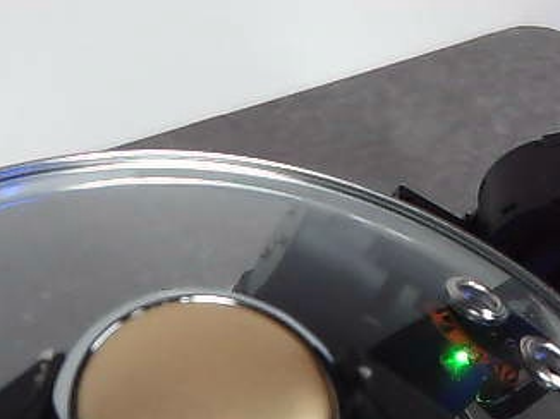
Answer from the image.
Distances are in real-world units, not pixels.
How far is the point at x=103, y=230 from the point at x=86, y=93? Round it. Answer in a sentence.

The straight-line distance between the point at x=103, y=230 and the point at x=86, y=93 is 28 in.

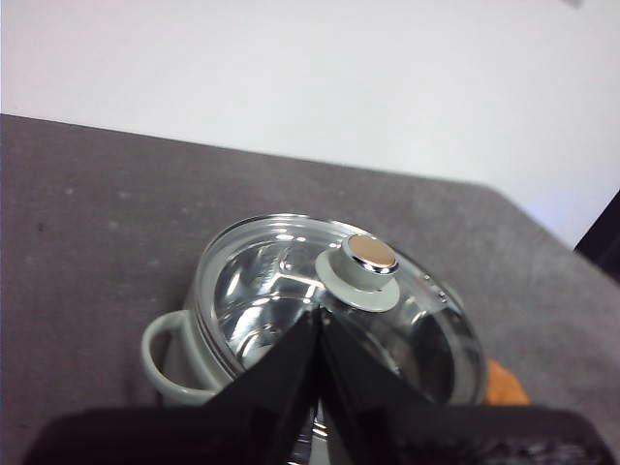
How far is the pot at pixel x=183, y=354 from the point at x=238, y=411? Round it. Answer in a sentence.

The straight-line distance between the pot at pixel x=183, y=354 and the point at x=238, y=411 is 10 in.

